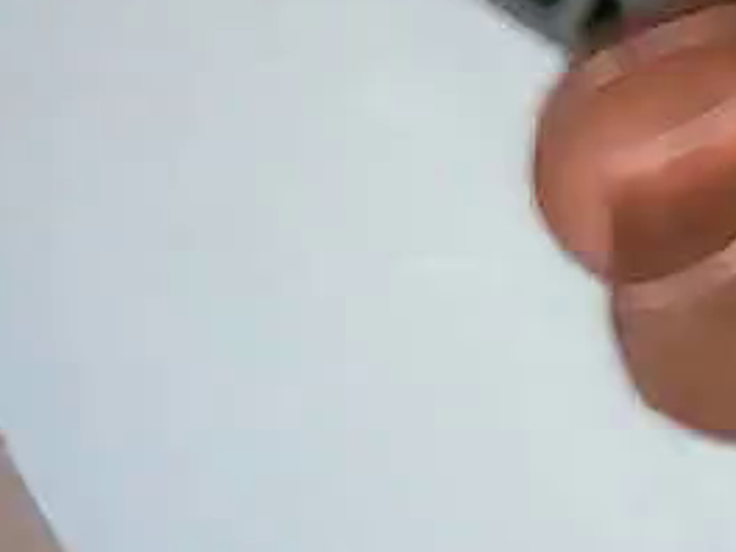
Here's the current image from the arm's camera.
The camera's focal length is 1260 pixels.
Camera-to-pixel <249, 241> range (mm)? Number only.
246

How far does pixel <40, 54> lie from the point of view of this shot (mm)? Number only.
244

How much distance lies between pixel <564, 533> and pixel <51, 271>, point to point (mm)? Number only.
109

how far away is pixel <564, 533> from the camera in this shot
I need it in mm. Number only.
242

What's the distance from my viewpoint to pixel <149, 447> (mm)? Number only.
233

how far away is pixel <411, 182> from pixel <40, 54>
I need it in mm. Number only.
73

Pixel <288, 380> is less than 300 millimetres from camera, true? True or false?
true

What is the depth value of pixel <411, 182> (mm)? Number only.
250

